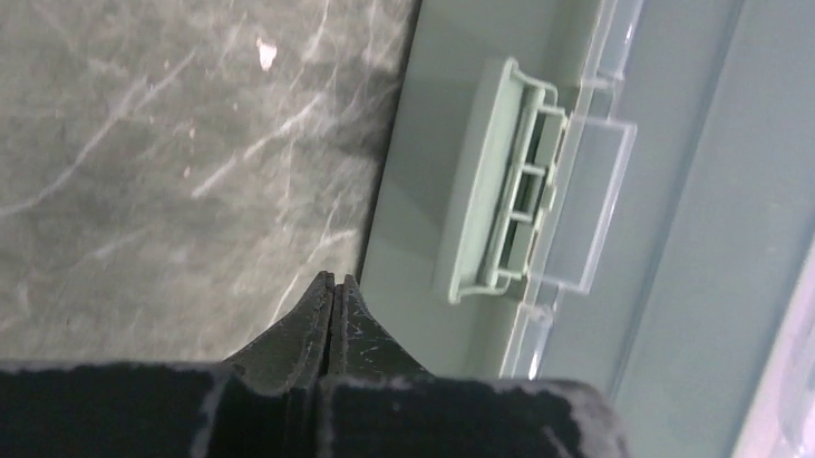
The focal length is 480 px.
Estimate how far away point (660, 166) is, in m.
0.20
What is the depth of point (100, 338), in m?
0.19
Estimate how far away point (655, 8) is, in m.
0.20
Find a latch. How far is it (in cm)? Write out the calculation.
Pixel: (505, 184)
Opposite edges: (480, 293), (529, 77)
Size in pixels = sqrt((529 - 480)^2 + (293 - 77)^2) = 221 px
True size ≈ 8.9 cm
Distance = focal length * true size / size in pixels = 480 * 8.9 / 221 = 19.3 cm
